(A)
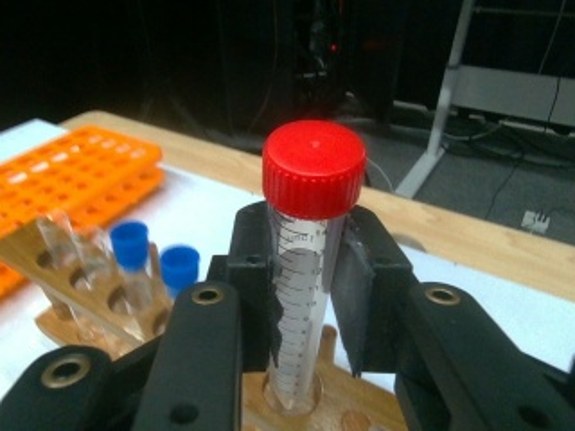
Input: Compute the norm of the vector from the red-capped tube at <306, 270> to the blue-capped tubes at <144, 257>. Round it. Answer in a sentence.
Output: The Euclidean distance from the red-capped tube at <306, 270> to the blue-capped tubes at <144, 257> measures 11 cm.
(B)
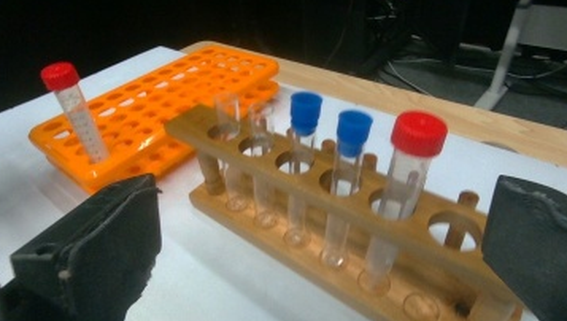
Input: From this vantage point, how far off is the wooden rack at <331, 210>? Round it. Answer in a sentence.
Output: Along the camera's viewing axis, the wooden rack at <331, 210> is 18 cm out.
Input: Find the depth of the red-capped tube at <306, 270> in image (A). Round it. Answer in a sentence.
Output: The depth of the red-capped tube at <306, 270> in image (A) is 8 cm.
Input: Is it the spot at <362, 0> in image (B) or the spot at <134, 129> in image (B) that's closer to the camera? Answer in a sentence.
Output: Comparing how far the spot at <362, 0> in image (B) and the spot at <134, 129> in image (B) are from the camera, the nearer is the spot at <134, 129> in image (B).
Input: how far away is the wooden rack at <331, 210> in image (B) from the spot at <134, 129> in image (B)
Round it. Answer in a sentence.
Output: The spot at <134, 129> in image (B) and the wooden rack at <331, 210> in image (B) sit about 22 cm from each other.
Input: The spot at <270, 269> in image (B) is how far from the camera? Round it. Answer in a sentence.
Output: The distance from the camera to the spot at <270, 269> in image (B) is 24 cm.
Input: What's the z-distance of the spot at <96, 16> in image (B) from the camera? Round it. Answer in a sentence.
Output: By my estimate, the spot at <96, 16> in image (B) is 110 cm from the camera.
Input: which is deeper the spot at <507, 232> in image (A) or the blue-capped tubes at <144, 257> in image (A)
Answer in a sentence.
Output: Between the spot at <507, 232> in image (A) and the blue-capped tubes at <144, 257> in image (A), the greater distance from the camera belongs to the spot at <507, 232> in image (A).
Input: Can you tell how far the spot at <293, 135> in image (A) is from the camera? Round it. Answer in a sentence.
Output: The z-distance from the camera to the spot at <293, 135> in image (A) is 7 cm.
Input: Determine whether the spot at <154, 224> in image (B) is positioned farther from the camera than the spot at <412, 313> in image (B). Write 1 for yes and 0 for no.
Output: 0
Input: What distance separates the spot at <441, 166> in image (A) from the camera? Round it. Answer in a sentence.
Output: The depth of the spot at <441, 166> in image (A) is 164 cm.
